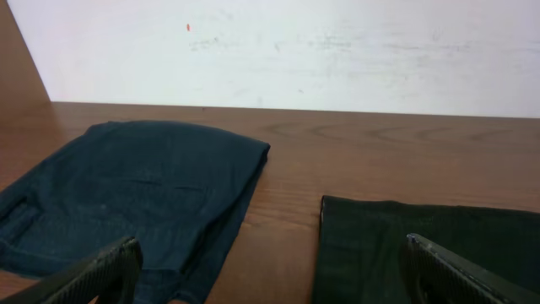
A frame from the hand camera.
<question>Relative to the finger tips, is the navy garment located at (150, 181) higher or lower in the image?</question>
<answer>The navy garment located at (150, 181) is higher in the image.</answer>
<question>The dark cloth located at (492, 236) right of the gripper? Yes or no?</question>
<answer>Yes</answer>
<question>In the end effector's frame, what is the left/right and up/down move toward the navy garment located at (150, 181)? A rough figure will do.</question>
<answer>Go 0.14 meters to the left and 0.10 meters down.</answer>
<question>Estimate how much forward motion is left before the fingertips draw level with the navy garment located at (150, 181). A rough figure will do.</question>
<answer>Roughly 0.20 meters.</answer>
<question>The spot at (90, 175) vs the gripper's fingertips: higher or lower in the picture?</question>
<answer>The spot at (90, 175) is higher in the picture.</answer>
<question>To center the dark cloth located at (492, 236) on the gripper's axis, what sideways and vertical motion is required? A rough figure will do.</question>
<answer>The sideways and vertical offset from the gripper's axis to the dark cloth located at (492, 236) is 0.24 meters to the right and 0.14 meters down.</answer>
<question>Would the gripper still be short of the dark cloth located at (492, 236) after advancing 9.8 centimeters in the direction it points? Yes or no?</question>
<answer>Yes</answer>
